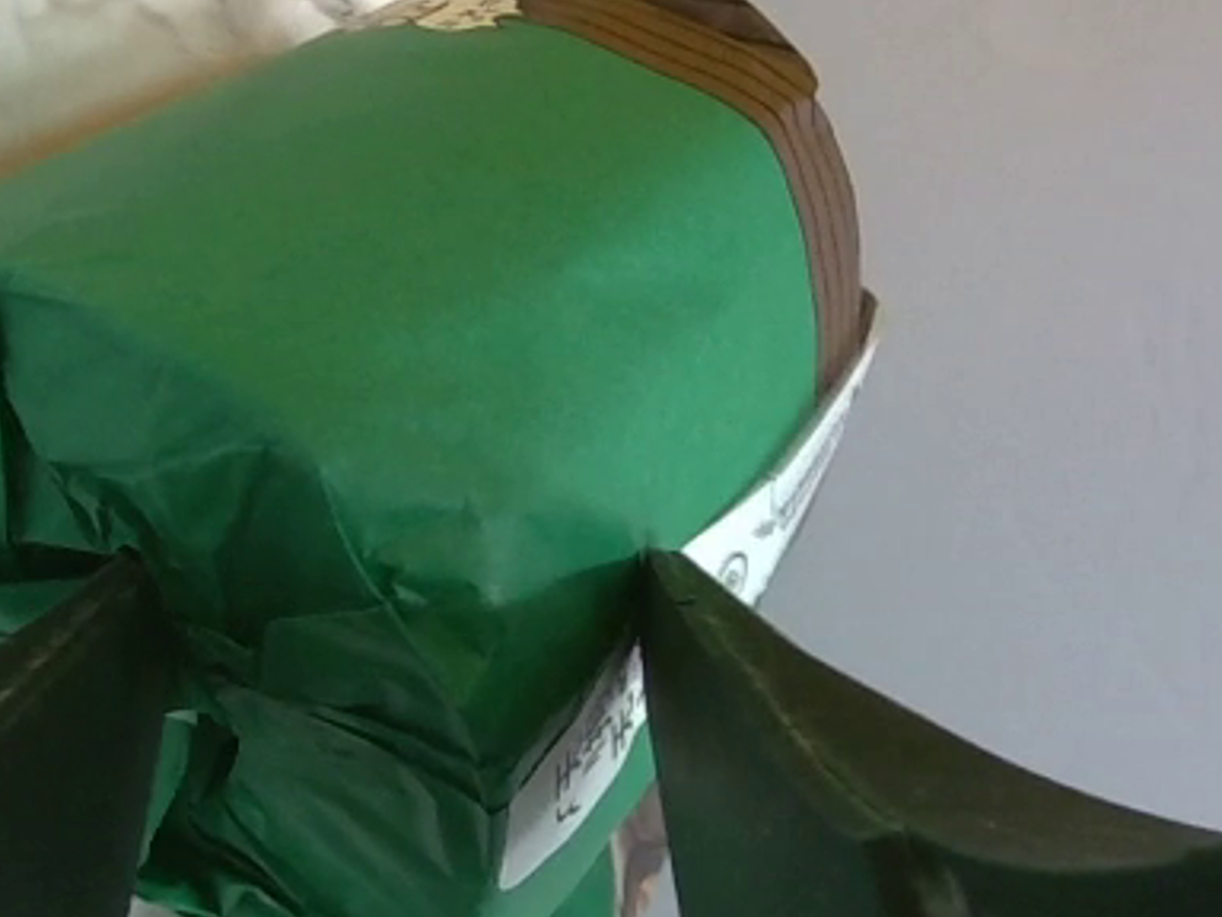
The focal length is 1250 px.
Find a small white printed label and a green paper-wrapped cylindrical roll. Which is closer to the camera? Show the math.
Small white printed label: at (743, 542), depth ≈ 15.7 cm
Green paper-wrapped cylindrical roll: at (412, 329), depth ≈ 12.6 cm
Depths: 12.6 < 15.7
Closer to the camera: green paper-wrapped cylindrical roll
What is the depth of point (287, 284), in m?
0.126
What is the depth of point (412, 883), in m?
0.137
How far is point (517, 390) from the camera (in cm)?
12.6
